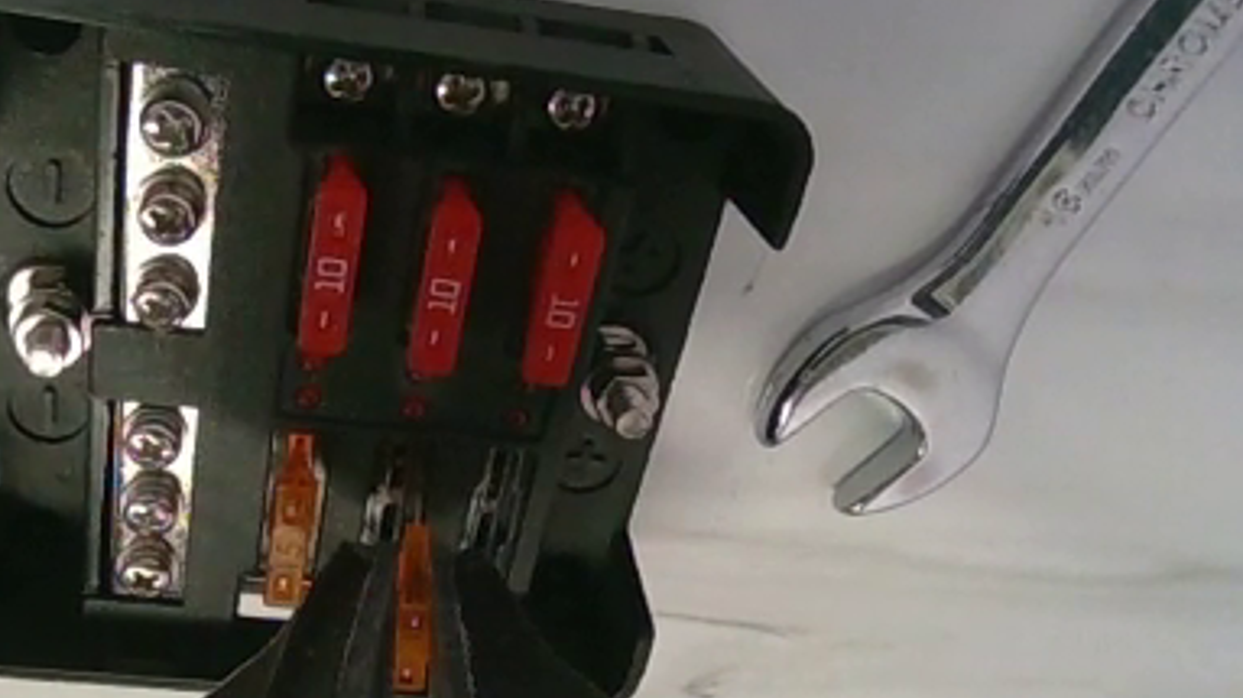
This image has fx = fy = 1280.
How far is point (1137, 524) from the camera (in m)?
0.20
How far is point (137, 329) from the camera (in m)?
0.14
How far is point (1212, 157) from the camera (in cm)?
16.9
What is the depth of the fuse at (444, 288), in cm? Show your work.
Actual size ≈ 2.1 cm
Endpoints: (427, 379), (464, 185)
Size in the image = sqrt((464 - 427)^2 + (379 - 185)^2) = 197 px
Depth = focal length * actual size / size in the image = 1280 * 2.1 / 197 = 13.6 cm
